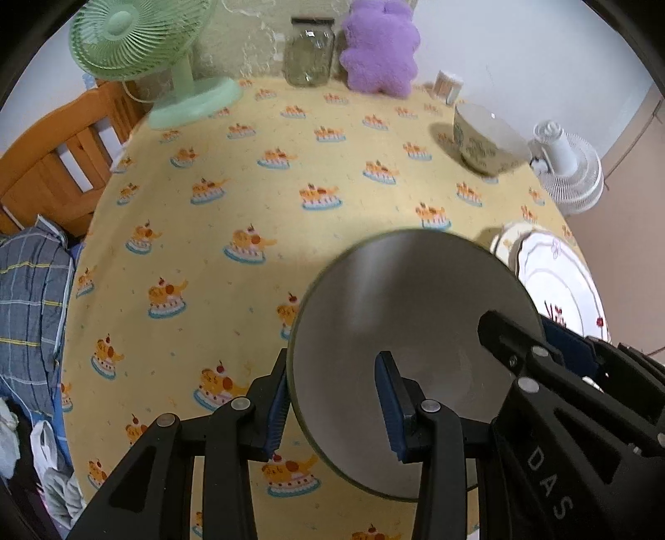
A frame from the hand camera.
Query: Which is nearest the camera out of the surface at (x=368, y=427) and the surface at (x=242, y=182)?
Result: the surface at (x=368, y=427)
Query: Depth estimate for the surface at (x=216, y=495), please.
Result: around 1.5 in
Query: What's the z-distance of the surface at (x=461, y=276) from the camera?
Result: around 4.8 in
